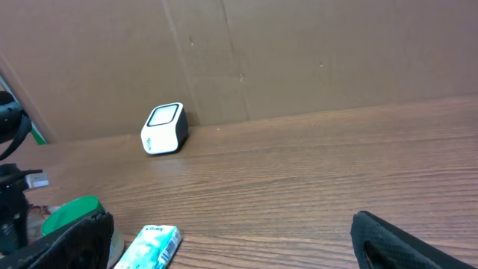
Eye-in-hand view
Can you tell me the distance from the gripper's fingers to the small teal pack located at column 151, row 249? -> approximately 25.0 centimeters
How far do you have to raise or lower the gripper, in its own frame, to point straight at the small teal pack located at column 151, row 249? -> down 18.1 centimeters
